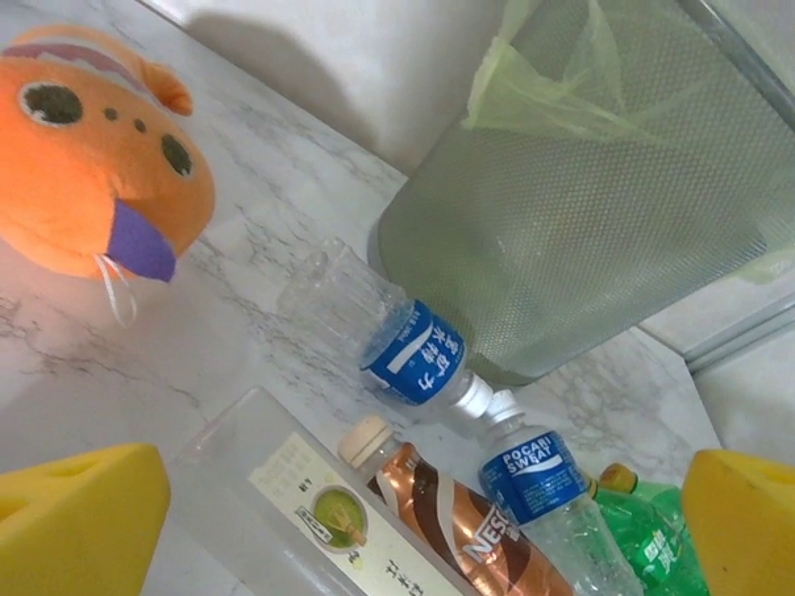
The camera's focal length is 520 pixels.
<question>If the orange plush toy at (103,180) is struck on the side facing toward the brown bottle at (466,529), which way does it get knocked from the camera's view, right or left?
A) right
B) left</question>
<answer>B</answer>
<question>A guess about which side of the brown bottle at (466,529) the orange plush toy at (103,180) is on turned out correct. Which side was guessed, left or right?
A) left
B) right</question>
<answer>A</answer>
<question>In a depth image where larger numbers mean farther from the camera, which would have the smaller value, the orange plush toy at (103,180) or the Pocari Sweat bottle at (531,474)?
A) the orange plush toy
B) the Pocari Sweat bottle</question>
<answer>A</answer>
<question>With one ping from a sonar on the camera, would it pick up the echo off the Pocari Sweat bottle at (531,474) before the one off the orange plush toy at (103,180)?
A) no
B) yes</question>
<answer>A</answer>
